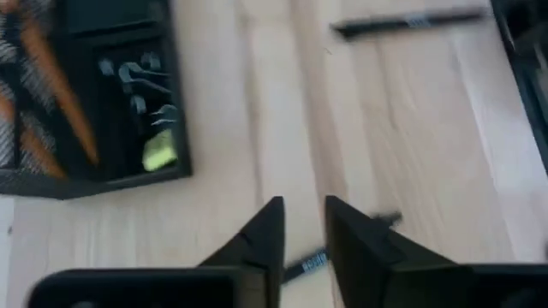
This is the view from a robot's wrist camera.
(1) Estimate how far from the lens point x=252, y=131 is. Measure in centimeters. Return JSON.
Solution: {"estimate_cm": 22.6}
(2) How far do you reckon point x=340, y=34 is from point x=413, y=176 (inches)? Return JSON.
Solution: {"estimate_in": 5.4}
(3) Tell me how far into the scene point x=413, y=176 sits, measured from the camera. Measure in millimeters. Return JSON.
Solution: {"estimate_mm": 218}
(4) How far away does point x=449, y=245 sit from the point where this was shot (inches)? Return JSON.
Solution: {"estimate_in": 8.1}
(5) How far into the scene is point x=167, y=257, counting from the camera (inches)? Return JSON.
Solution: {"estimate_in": 8.1}
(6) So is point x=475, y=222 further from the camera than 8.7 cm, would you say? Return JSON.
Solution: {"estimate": true}
